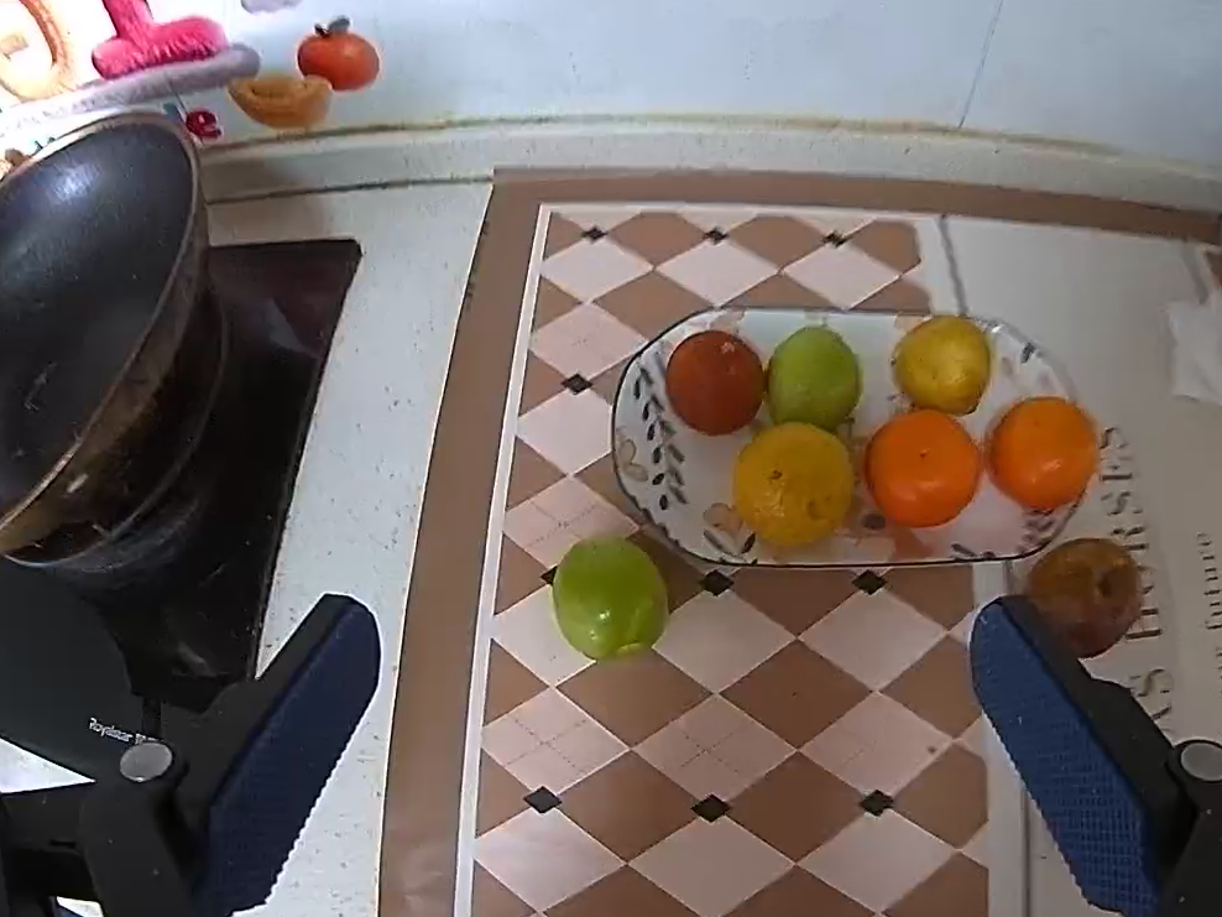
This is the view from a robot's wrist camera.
Q: The green fruit width?
A: around 2.2 inches
Q: How do the oval patterned plate and the green fruit compare, which is closer to the camera?
A: the green fruit
Q: Which one's nearer, the brown-red apple or the black wok?
A: the brown-red apple
